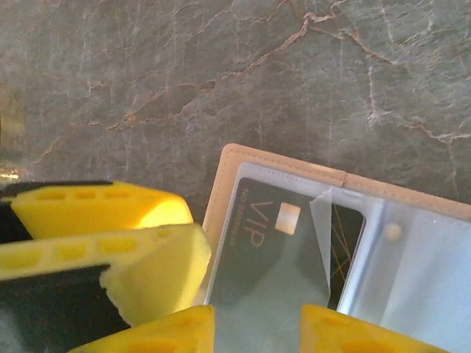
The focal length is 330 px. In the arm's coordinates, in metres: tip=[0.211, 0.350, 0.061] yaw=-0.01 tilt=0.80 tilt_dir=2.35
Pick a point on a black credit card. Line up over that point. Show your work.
Black credit card: at (271, 273)
Going straight down, the gripper lands at: (316, 295)
Error right in the picture ≈ -0.021 m
Error up in the picture ≈ 0.007 m
Picture right, in the arm's axes = (cos(yaw), sin(yaw)) = (cos(-0.01), sin(-0.01)) = (1.000, -0.010)
Picture up, in the arm's axes = (-sin(yaw), cos(yaw)) = (0.010, 1.000)
Move = error right * picture right + error up * picture up = -0.021 * (1.000, -0.010) + 0.007 * (0.010, 1.000) = (-0.021, 0.007) m
Goal = tip + move = (0.211, 0.350) + (-0.021, 0.007) = (0.190, 0.357) m
Length of the move = sqrt((-0.021)^2 + 0.007^2) = 0.022 m
Already lined up (within 0.02 m)? 0.022 >= 0.02, so no
